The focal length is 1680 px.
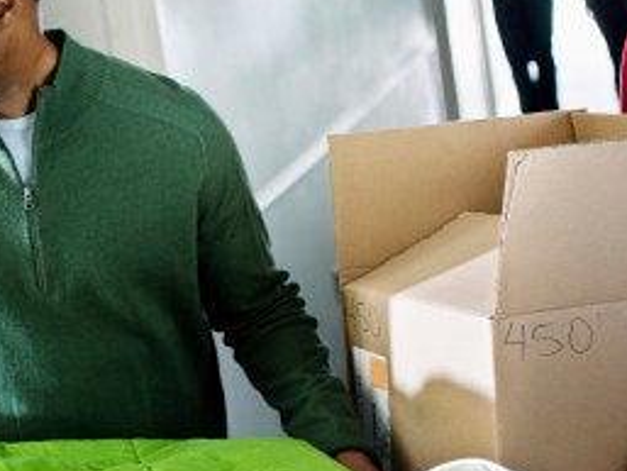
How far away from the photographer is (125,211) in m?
1.83

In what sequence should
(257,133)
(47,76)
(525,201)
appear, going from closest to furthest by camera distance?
(525,201), (47,76), (257,133)

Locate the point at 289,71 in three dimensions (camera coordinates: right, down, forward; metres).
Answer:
(-0.04, -0.25, 2.56)

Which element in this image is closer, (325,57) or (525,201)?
(525,201)

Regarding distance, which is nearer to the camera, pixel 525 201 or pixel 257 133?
pixel 525 201

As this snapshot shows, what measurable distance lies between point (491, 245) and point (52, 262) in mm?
471

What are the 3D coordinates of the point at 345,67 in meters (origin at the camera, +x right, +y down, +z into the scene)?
(0.05, -0.26, 2.62)

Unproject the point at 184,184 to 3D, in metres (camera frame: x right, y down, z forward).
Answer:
(-0.14, -0.06, 1.86)

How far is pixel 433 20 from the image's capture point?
2673mm

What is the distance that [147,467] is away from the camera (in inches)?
62.7

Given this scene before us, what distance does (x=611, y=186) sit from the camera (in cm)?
160

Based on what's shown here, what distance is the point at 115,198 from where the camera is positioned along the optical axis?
6.01ft

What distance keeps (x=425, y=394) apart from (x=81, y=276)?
1.30ft

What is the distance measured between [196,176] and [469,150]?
32 cm

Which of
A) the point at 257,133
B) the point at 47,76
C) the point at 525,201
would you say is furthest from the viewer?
the point at 257,133

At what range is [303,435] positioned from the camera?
183cm

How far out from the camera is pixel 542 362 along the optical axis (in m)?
1.61

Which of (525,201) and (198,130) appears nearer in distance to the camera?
(525,201)

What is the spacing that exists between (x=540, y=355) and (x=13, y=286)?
1.90ft

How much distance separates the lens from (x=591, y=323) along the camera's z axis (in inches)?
64.2

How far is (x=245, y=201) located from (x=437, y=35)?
857 mm

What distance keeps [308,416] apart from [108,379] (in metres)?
0.23

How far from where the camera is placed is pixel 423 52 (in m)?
2.69
